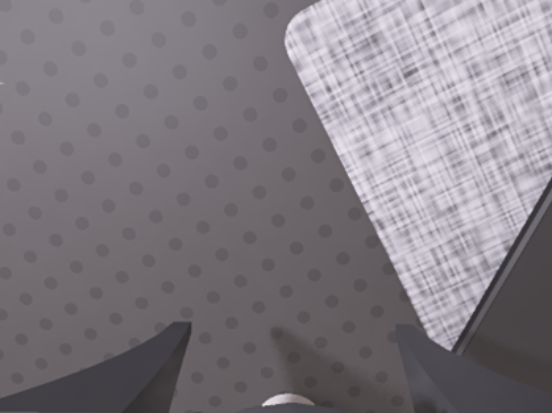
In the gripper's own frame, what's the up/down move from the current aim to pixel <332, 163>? Up by 1.7 in.
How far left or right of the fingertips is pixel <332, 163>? Right by 0.6 in.
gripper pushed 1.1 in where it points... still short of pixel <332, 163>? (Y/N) Y.
